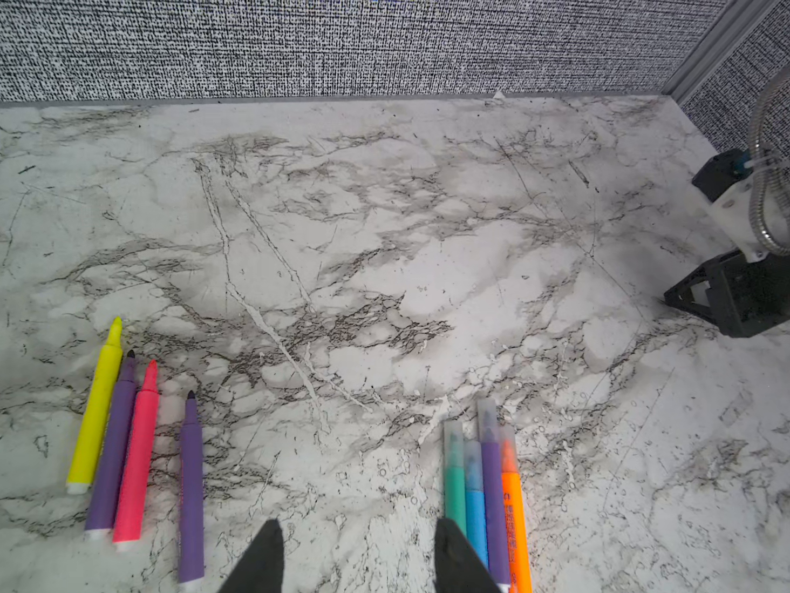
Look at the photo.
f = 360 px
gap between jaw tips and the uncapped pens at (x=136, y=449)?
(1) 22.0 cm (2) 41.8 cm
1

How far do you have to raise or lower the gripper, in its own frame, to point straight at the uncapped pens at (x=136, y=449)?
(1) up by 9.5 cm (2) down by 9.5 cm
2

